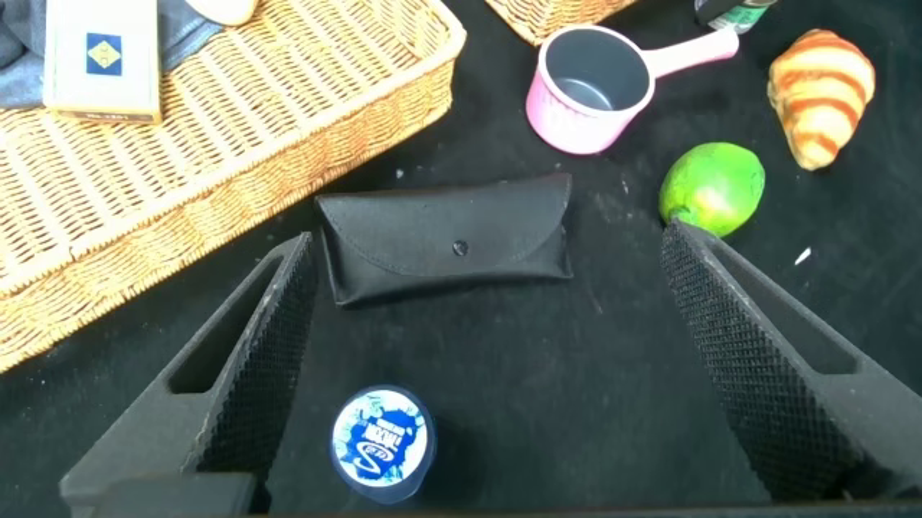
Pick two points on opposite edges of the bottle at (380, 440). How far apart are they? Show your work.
True span ≈ 4.7 cm
Opposite edges: (336, 418), (431, 466)
Span in the image = √((431 − 336)² + (466 − 418)²) = 106 px
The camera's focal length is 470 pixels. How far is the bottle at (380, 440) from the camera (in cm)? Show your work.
Distance = focal length × true span / span in the image = 470 × 4.7 / 106 = 20.8 cm
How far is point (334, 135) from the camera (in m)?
0.299
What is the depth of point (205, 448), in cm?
6.6
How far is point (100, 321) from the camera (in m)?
0.284
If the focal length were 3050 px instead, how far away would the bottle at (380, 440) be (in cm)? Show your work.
Distance = focal length × true span / span in the image = 3050 × 4.7 / 106 = 135.2 cm
